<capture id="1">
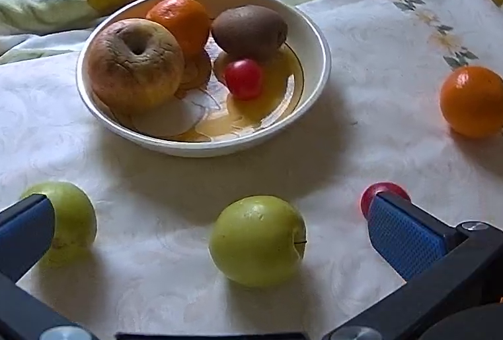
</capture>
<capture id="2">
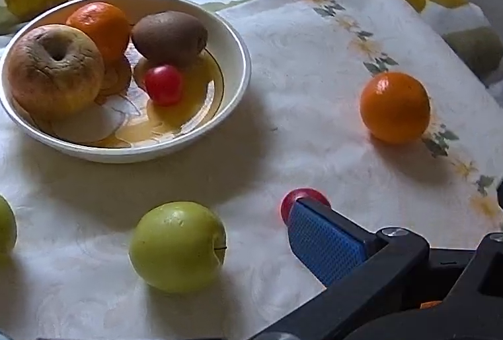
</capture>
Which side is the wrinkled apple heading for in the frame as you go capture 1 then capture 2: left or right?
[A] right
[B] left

B

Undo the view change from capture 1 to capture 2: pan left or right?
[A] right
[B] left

B

